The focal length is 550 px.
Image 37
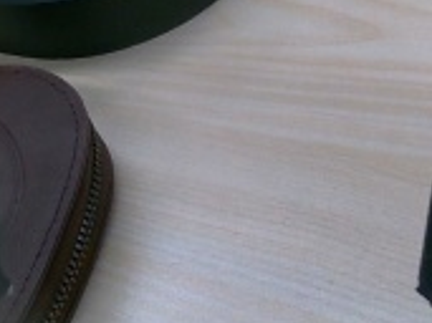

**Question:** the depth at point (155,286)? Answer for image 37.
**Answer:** 160mm

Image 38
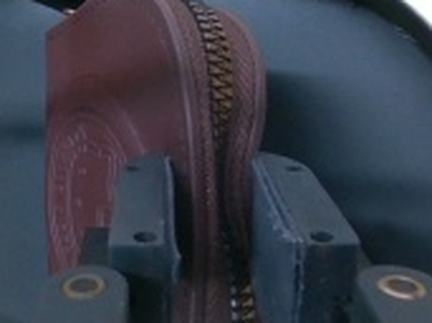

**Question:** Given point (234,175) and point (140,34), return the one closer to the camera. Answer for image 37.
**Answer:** point (234,175)

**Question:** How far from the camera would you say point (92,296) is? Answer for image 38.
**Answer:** 67mm

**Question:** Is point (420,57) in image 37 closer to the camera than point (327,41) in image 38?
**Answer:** no

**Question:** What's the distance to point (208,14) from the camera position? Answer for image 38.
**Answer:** 125mm

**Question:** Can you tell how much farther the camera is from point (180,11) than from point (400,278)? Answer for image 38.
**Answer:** 42mm

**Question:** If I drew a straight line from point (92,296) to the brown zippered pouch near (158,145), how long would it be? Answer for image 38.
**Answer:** 55mm

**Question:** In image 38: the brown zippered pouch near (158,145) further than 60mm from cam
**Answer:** yes

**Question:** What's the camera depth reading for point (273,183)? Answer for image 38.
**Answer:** 97mm

